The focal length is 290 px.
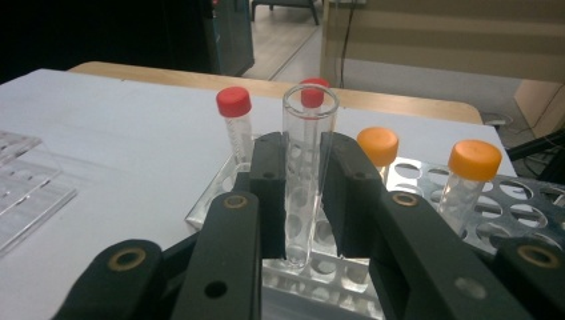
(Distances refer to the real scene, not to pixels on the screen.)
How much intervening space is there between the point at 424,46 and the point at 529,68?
0.443 m

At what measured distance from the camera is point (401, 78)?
6.784 ft

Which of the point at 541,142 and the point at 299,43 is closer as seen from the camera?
the point at 541,142

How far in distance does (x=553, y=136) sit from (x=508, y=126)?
1.787 feet

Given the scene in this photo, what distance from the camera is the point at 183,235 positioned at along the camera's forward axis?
25.8cm

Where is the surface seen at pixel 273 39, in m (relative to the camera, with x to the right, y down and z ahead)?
(-0.078, -1.208, 2.868)

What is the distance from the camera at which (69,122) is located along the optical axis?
413 mm

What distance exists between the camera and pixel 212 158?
0.342 metres

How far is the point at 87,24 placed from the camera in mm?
1129

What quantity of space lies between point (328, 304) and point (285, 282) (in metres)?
0.031

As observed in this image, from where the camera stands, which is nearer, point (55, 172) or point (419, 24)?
point (55, 172)

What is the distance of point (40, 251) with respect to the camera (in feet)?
0.816

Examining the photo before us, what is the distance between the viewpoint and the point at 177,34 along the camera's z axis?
1414mm

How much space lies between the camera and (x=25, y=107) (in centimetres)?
45.0

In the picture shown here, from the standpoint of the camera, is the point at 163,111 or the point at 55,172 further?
the point at 163,111

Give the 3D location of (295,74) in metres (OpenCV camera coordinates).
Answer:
(0.103, -0.663, 2.208)

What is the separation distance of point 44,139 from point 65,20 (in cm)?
96.8
